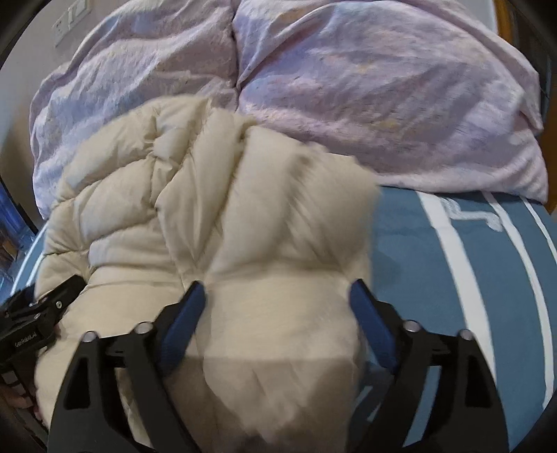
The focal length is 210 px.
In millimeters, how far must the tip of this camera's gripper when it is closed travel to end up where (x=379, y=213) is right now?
133

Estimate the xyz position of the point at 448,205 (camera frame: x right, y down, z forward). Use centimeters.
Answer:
(19.8, -2.8, 19.0)

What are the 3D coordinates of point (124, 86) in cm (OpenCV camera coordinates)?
(-20.5, -19.0, 18.4)

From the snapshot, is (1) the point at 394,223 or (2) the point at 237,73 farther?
(2) the point at 237,73

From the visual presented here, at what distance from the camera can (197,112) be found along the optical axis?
12.1 cm

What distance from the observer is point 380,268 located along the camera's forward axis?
0.160 metres

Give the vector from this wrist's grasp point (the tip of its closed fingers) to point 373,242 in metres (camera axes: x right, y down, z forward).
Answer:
(0.084, -0.024, 0.048)

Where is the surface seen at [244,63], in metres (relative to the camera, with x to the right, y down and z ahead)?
(-0.041, -0.204, 0.205)

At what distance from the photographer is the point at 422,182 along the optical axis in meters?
0.203

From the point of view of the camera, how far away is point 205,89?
0.219 m

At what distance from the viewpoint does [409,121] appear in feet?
0.554

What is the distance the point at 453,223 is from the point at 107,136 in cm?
33.1

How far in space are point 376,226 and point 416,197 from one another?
0.074 metres

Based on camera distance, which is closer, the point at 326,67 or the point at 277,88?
the point at 326,67

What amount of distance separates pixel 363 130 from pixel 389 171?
2.26 inches

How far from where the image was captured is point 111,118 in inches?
8.26

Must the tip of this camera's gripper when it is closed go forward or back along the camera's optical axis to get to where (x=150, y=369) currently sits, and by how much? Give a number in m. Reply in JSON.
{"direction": "back", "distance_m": 0.084}

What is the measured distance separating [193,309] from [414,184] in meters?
0.245

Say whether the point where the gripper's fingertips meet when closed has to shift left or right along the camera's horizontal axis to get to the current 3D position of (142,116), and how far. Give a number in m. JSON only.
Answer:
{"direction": "left", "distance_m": 0.098}

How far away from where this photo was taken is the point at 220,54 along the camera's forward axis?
0.203 metres

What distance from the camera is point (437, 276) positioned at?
0.145m

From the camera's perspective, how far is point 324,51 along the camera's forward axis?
15.5 cm

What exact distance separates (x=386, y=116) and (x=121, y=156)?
0.761ft

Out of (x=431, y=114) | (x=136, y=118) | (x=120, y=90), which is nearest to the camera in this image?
(x=136, y=118)

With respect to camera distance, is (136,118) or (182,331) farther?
(136,118)

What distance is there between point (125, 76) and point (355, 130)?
30.1cm

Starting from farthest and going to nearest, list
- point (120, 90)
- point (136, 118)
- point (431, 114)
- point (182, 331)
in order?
point (120, 90) > point (431, 114) > point (136, 118) > point (182, 331)
